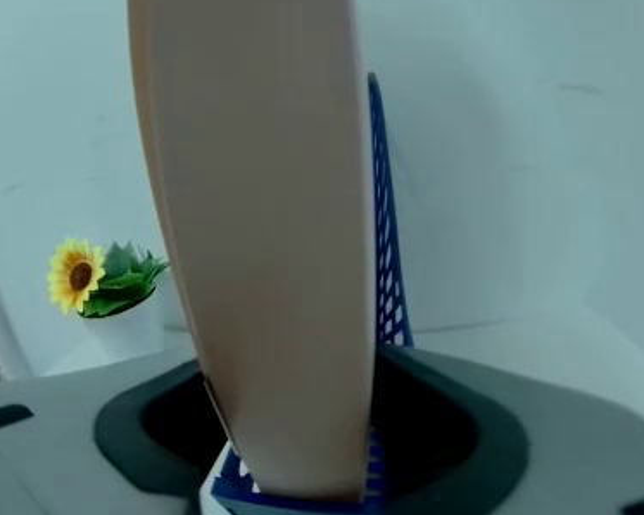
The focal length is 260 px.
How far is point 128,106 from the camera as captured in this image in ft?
0.88

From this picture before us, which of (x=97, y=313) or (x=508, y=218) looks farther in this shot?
(x=508, y=218)

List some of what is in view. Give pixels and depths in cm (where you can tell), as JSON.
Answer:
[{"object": "holder", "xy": [299, 510]}, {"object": "folder", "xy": [259, 163], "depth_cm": 4.7}]

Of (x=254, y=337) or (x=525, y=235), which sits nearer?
(x=254, y=337)

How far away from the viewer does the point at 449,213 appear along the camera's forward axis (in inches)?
11.13

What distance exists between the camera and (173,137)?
4.4 centimetres

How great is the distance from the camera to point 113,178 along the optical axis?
1.009 ft

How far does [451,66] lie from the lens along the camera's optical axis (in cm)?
22.5

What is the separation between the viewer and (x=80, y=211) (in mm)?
334

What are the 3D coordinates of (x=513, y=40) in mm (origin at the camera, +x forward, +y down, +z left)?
(202, -238, -229)

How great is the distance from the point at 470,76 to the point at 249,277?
1.045 ft

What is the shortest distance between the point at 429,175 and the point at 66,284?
43.8 centimetres

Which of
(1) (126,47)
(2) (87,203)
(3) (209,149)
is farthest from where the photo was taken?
(2) (87,203)

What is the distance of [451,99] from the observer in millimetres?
238

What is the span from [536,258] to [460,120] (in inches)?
7.93

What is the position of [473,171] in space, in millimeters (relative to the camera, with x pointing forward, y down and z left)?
(263, -92, -173)

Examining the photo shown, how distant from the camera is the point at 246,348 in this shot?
0.206 ft

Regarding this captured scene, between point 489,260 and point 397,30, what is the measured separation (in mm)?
288
